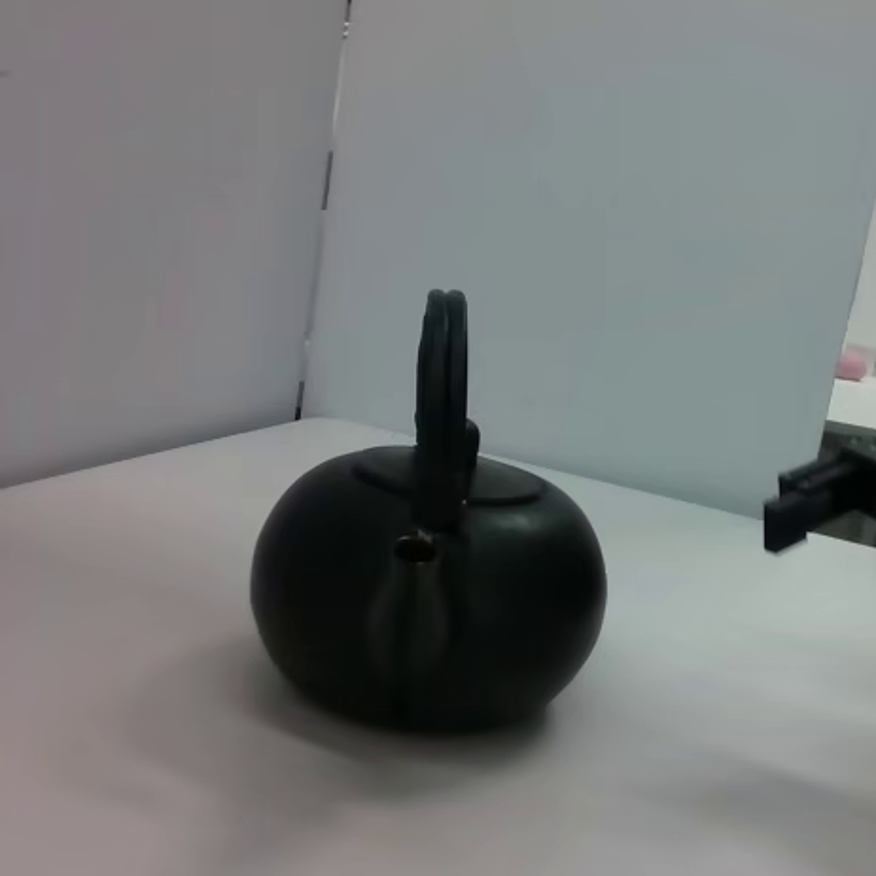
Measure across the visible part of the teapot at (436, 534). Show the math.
Actual size: about 12.0 cm
Opposite edges: (332, 458), (593, 647)
Size in pixels = sqrt((593 - 332)^2 + (647 - 458)^2) = 322 px
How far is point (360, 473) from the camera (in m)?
0.417
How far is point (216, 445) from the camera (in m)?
0.764
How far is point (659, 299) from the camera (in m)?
0.820
